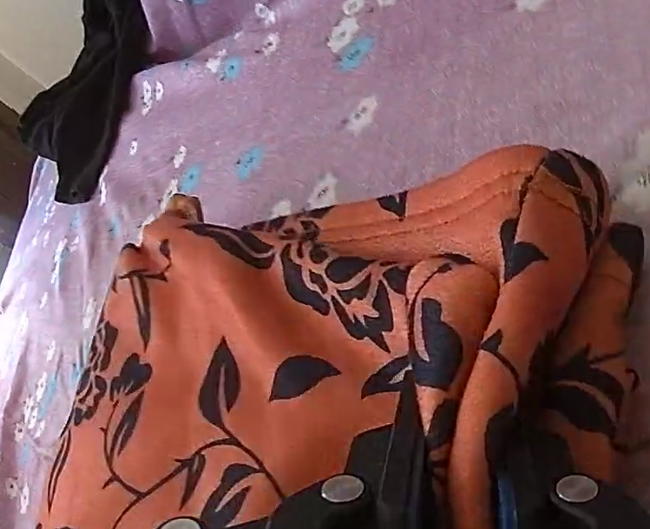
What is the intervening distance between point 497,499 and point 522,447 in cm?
1.0

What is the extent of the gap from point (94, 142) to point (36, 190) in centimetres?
35.6

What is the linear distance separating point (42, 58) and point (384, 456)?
1361 millimetres

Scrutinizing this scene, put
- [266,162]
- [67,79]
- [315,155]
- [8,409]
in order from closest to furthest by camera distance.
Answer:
[315,155] → [266,162] → [8,409] → [67,79]

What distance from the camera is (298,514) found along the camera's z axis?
7.4 centimetres

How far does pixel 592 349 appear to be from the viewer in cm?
10.3

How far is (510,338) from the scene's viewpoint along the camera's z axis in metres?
0.10

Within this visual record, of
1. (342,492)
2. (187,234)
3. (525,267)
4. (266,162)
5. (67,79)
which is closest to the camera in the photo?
(342,492)

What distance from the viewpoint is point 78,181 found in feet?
1.92

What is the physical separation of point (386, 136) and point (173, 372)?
0.447 feet

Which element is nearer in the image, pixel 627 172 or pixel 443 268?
pixel 443 268

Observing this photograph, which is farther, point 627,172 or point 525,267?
point 627,172

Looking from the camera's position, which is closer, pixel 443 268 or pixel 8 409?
pixel 443 268

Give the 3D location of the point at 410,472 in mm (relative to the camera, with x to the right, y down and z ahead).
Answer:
(13, 35, 84)

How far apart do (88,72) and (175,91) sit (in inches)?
8.68

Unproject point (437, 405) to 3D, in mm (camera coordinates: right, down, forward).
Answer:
(21, 27, 97)

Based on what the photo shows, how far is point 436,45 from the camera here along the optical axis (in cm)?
24.0

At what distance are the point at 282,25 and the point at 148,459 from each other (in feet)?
1.02

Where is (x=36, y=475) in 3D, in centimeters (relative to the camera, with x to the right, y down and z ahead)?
(-25.0, 17.0, 37.3)

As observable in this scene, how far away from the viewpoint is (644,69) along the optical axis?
152 millimetres

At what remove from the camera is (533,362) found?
0.09 meters

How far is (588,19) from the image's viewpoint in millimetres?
180

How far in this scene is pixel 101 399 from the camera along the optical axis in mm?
207
